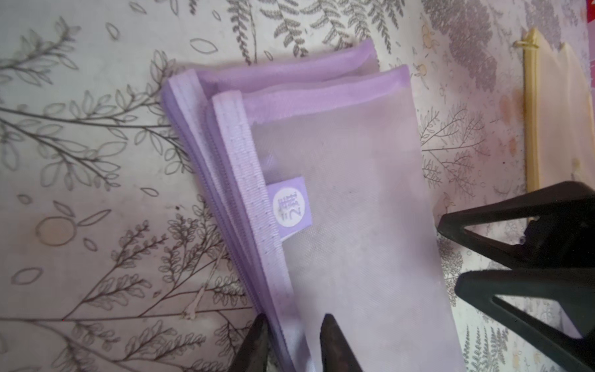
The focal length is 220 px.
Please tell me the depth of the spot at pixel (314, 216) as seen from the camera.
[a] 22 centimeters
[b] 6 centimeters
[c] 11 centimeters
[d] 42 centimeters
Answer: c
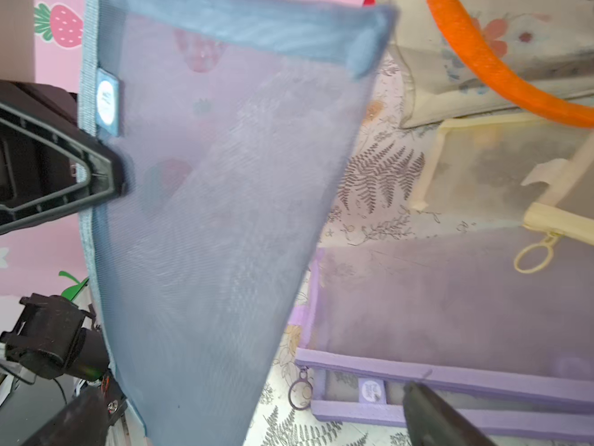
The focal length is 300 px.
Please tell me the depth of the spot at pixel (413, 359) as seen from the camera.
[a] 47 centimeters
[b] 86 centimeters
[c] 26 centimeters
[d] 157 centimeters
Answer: c
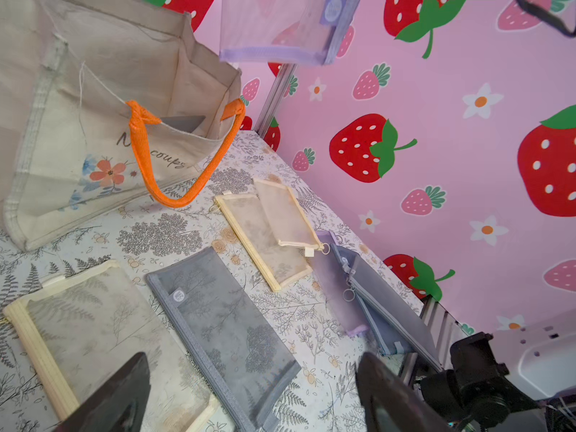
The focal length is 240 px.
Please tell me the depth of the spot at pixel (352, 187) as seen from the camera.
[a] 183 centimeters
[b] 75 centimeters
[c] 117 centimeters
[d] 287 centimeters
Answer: b
